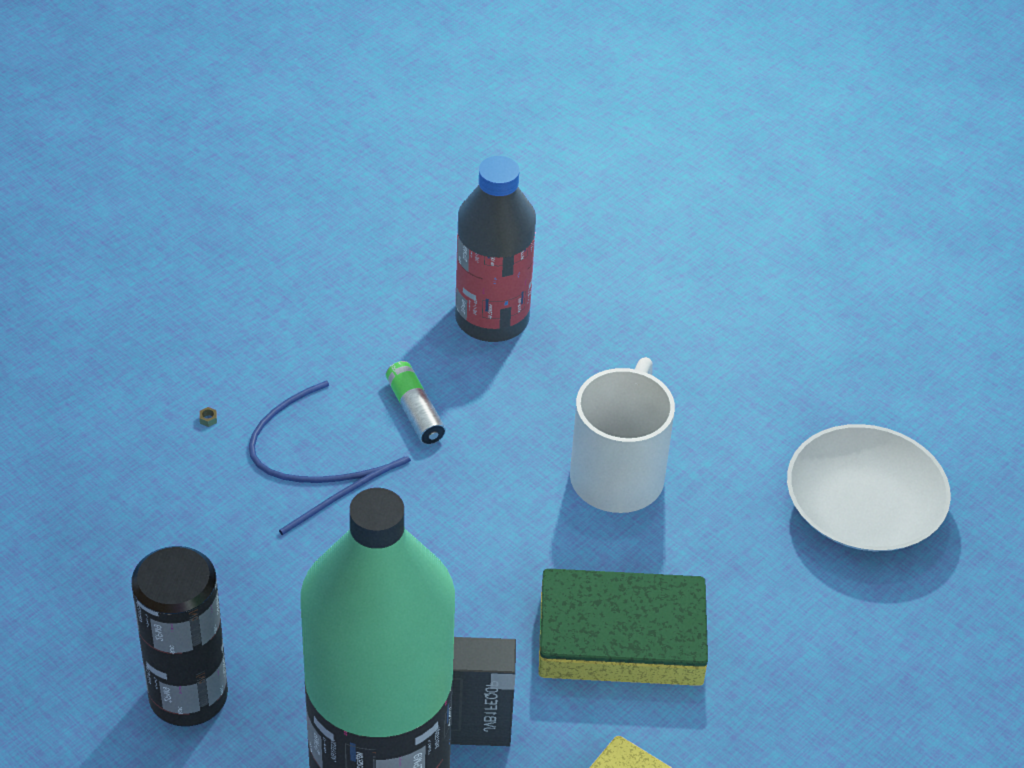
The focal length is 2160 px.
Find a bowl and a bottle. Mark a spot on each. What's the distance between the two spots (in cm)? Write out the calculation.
Bowl: pixel (868, 487), depth ≈ 159.5 cm
Bottle: pixel (378, 645), depth ≈ 119.4 cm
Gap in the image plane ≈ 34.4 cm
Depth gap = 159.5 − 119.4 = 40.1 cm
Straight-line distance = √(gap in the image plane² + depth gap²) = √(34.4² + 40.1²) = 52.8 cm
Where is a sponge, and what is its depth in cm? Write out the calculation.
Pixel: (623, 627)
Edges: (540, 622), (706, 631)
Size in pixels = √((706 − 540)² + (631 − 622)²) = 166 px
Actual size ≈ 11.3 cm
Distance = focal length × actual size ÷ size in pixels = 2160 × 11.3 ÷ 166 = 147.0 cm
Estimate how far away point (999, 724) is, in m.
1.46
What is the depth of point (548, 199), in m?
1.80
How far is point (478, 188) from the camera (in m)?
1.61
